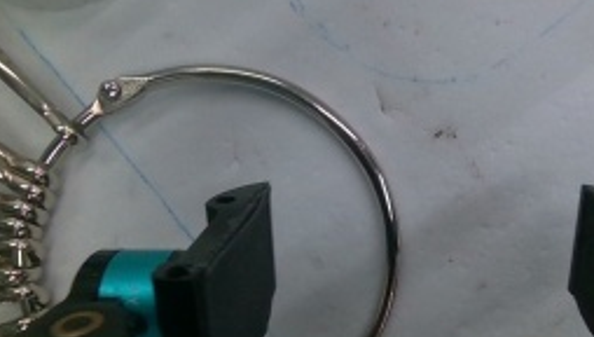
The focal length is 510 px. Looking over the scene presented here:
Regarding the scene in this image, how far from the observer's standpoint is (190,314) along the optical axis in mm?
67

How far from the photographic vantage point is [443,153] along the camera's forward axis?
4.33 inches

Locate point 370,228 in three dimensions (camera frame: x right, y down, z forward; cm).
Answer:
(1.7, 1.4, 11.4)

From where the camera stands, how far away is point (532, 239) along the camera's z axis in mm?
107

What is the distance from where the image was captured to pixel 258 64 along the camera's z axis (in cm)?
11.7

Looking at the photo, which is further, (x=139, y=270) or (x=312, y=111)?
(x=312, y=111)

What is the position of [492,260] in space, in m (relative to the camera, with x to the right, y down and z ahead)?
(0.044, 0.021, 0.109)

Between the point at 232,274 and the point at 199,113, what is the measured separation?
0.053 metres

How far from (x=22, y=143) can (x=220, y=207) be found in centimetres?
6.6

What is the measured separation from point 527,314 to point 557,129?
0.042m

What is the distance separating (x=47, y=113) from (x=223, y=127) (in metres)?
0.039

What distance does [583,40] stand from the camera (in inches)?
4.06

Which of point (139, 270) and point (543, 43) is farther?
point (543, 43)

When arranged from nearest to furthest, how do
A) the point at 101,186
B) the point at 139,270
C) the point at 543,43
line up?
the point at 139,270
the point at 543,43
the point at 101,186

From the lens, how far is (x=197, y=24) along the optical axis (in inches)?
4.69

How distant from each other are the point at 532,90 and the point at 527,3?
19 millimetres

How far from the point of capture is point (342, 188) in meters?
0.114

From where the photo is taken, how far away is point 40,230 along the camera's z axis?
128mm

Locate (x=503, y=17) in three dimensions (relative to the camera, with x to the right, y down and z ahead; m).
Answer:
(0.045, -0.033, 0.106)

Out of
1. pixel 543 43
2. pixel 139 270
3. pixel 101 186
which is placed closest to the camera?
pixel 139 270

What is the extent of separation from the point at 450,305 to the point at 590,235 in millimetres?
39

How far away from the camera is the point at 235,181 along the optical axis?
11.9 centimetres

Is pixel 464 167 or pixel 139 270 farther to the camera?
pixel 464 167
